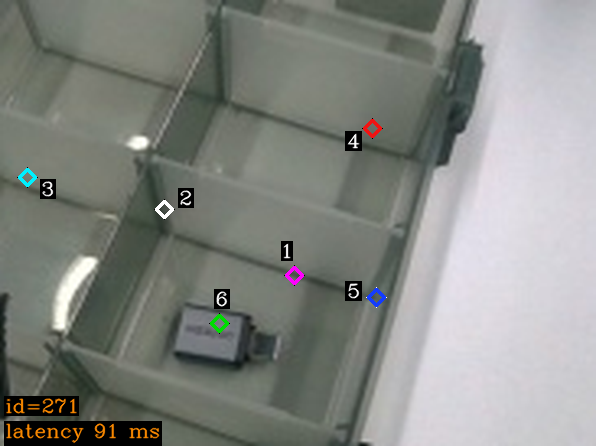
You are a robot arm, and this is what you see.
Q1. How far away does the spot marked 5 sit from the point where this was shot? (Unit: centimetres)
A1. About 19.8 cm.

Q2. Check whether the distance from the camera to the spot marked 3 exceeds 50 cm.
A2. no

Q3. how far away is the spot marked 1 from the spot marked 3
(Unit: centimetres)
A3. 8.1 cm

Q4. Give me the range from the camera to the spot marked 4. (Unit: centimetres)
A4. Looks like 21.4 cm.

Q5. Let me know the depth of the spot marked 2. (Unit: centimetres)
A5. It's 18.8 cm away.

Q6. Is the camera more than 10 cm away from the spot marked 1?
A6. yes

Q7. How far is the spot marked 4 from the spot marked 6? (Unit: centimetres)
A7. approx 7.5 cm

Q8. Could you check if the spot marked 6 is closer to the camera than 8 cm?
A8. no

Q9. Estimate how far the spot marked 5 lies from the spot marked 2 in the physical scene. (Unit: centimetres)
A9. Approximately 6.3 cm.

